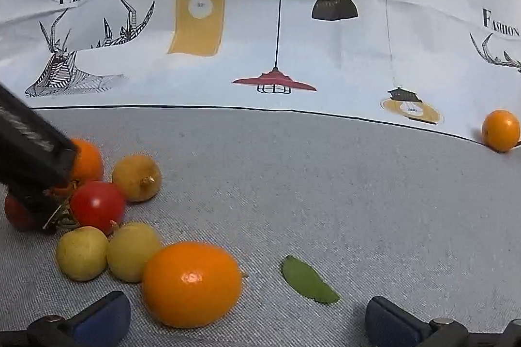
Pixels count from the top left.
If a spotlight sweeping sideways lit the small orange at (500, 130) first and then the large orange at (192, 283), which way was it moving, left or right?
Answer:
Left
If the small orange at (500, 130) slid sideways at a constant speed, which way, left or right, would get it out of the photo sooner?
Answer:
Right
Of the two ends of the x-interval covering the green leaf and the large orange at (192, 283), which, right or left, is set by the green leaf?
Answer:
Right
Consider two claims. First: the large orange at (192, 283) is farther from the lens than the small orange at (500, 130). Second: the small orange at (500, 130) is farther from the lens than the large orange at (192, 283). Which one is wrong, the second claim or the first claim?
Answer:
The first claim
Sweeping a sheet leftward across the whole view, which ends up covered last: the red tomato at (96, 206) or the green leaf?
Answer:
The red tomato
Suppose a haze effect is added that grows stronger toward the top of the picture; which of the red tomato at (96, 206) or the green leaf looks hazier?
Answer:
The red tomato
